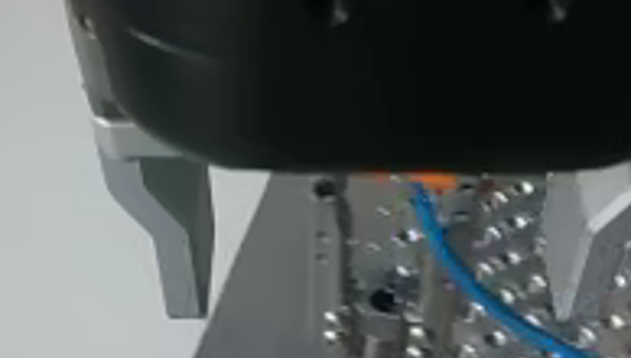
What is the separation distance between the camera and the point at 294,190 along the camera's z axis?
0.406m

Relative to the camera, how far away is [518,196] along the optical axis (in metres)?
0.406

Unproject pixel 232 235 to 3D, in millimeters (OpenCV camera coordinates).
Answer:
(-33, 23, 396)

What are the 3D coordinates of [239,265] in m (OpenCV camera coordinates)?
(-0.029, 0.033, 0.377)

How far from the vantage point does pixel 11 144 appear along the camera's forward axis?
453 millimetres

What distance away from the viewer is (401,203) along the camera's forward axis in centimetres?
40.2

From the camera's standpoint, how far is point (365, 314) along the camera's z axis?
0.211 m

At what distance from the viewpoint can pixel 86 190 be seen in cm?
43.1

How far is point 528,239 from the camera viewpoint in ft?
1.277

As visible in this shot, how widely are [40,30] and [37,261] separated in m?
0.167

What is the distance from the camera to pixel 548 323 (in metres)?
0.360

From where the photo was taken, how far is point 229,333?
1.158ft

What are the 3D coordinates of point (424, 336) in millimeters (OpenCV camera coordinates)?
(24, 35, 214)
